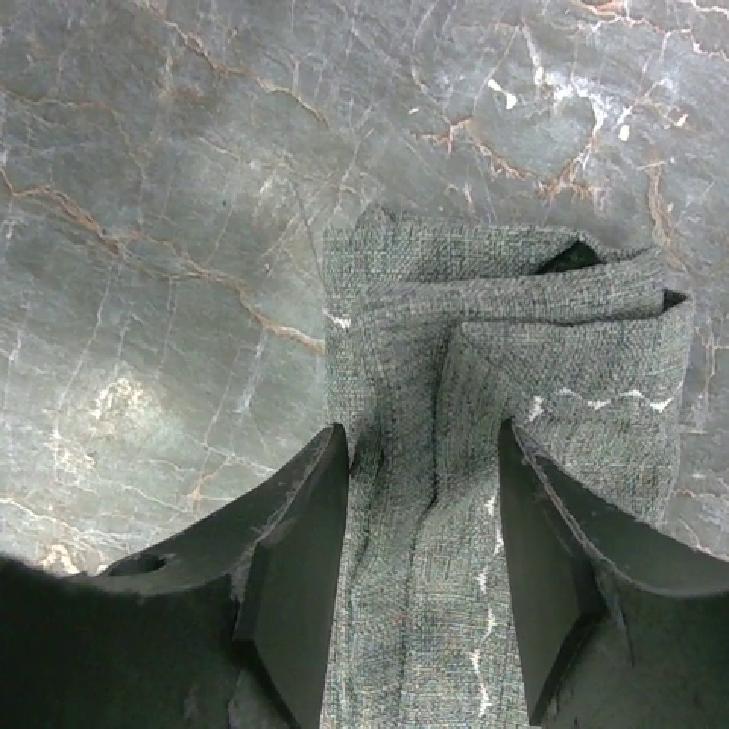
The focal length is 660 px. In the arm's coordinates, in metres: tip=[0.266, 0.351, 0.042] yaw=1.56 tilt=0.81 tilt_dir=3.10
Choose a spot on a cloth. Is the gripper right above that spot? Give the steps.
Cloth: pixel (474, 342)
Going straight down, the gripper lands at: (420, 426)
Error right in the image ≈ 0.013 m
Error up in the image ≈ 0.022 m
Image right, in the arm's axes = (cos(yaw), sin(yaw)) = (cos(1.56), sin(1.56)) = (0.011, 1.000)
Image up, in the arm's axes = (-sin(yaw), cos(yaw)) = (-1.000, 0.011)
Move = error right * image right + error up * image up = 0.013 * (0.011, 1.000) + 0.022 * (-1.000, 0.011) = (-0.022, 0.013) m
Target = tip + move = (0.266, 0.351) + (-0.022, 0.013) = (0.244, 0.364) m
Length of the move = sqrt((-0.022)^2 + 0.013^2) = 0.026 m
Lined up (within 0.02 m)? 0.026 >= 0.02, so no
